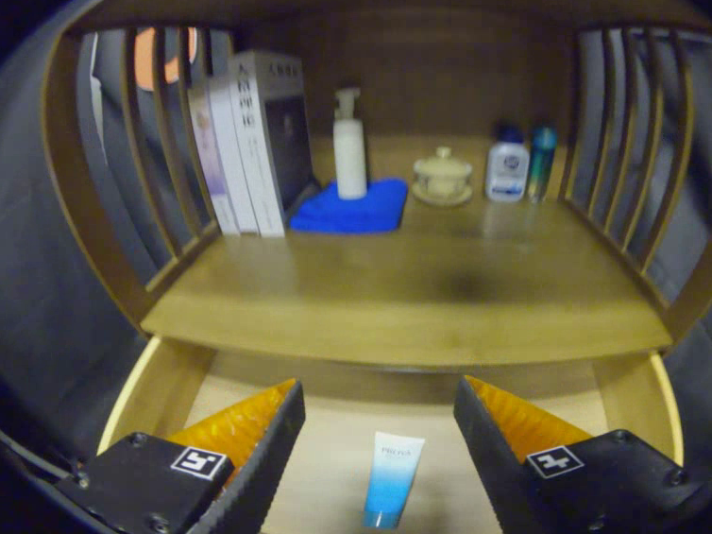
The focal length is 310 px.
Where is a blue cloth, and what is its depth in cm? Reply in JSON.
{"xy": [349, 208], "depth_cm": 38.0}
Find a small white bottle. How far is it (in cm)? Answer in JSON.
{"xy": [507, 169], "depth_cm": 40.0}
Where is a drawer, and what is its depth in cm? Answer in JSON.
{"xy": [149, 394], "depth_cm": 20.3}
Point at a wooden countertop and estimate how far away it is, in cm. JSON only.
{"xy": [414, 300], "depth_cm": 25.1}
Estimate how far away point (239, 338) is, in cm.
22.0
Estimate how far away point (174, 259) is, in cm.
30.7
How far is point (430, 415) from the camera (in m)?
0.283
